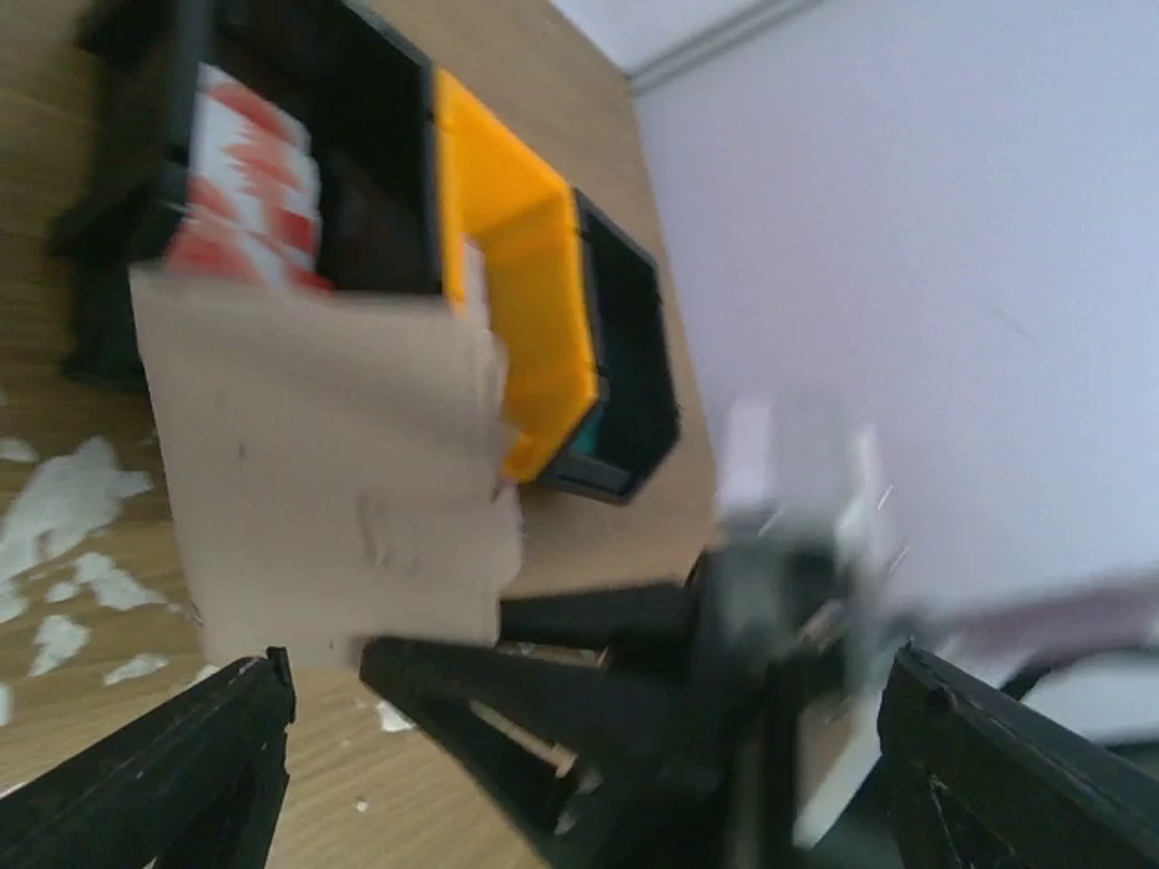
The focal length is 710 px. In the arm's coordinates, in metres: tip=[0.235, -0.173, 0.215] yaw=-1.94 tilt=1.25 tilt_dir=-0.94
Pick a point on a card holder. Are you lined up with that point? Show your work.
Card holder: at (328, 471)
Going straight down, the gripper lands: left of the picture
Offset right in the picture ~ -0.001 m
Offset up in the picture ~ 0.049 m
Picture right, in the arm's axes = (cos(yaw), sin(yaw)) = (cos(-1.94), sin(-1.94)) = (-0.361, -0.933)
Picture up, in the arm's axes = (-sin(yaw), cos(yaw)) = (0.933, -0.361)
Move = offset right * picture right + offset up * picture up = -0.001 * (-0.361, -0.933) + 0.049 * (0.933, -0.361) = (0.046, -0.017) m
Goal = tip + move = (0.235, -0.173) + (0.046, -0.017) = (0.281, -0.190) m
Length of the move = sqrt(0.046**2 + (-0.017)**2) = 0.049 m
Lined up (within 0.02 m)? 0.049 >= 0.02, so no
